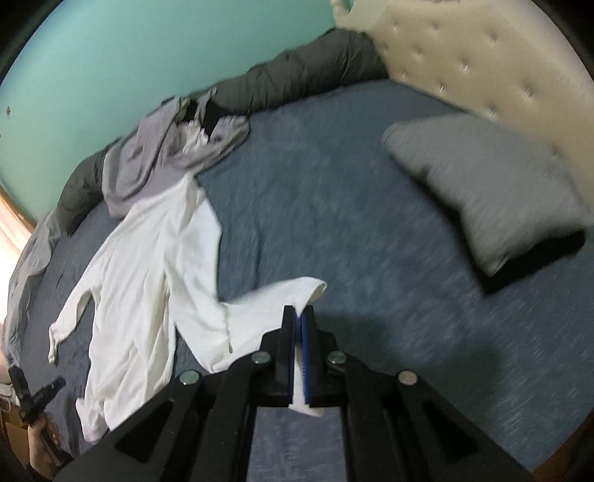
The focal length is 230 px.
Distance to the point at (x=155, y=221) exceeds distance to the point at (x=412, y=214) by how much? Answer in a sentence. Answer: Along the optical axis, the point at (x=155, y=221) is offset behind the point at (x=412, y=214) by 7.4 in.
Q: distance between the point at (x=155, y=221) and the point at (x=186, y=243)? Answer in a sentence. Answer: The vector from the point at (x=155, y=221) to the point at (x=186, y=243) has a length of 6.7 in.
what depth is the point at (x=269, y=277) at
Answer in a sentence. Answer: The camera's distance to the point at (x=269, y=277) comes out to 11.2 in.
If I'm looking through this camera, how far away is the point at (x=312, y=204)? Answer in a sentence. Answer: The depth of the point at (x=312, y=204) is 13.3 in.
